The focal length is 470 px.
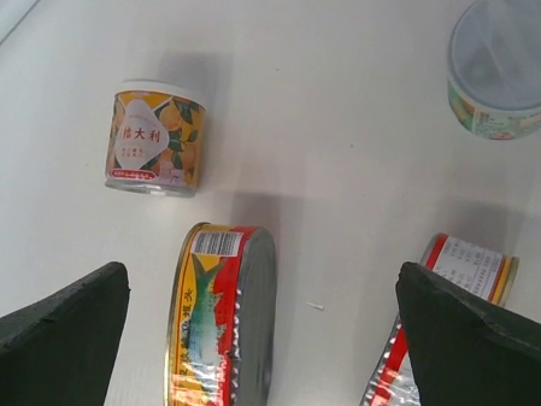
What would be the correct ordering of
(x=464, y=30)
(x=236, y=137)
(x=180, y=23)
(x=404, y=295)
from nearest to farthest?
(x=404, y=295)
(x=464, y=30)
(x=236, y=137)
(x=180, y=23)

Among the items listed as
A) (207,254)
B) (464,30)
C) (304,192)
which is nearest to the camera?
(464,30)

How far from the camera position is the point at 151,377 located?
36.1cm

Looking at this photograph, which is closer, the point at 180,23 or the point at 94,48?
the point at 180,23

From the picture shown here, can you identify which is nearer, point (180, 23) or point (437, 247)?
point (437, 247)

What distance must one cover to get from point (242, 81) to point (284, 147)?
65 mm

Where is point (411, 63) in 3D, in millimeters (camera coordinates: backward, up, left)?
(-324, 95, -96)

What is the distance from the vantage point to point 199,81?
14.95 inches

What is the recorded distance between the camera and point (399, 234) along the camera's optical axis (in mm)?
312

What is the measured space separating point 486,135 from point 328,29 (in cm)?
13.6

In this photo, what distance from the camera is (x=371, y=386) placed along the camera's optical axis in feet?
0.79

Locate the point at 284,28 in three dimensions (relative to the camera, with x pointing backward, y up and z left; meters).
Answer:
(-0.360, 0.132, -0.011)

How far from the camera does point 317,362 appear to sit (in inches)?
12.56

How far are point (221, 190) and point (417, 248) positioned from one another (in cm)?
15.0

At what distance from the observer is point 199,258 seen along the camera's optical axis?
0.945 ft

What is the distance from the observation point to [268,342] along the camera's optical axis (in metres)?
0.32

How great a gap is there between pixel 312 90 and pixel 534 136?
0.15 meters

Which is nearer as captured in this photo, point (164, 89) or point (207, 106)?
point (164, 89)

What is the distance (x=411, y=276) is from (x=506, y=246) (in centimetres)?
18.8

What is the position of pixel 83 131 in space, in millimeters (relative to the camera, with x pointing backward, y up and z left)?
(-414, 62, 165)

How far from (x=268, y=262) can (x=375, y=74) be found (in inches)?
5.93

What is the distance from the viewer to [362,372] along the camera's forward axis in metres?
0.31

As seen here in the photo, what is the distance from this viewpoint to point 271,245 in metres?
0.32
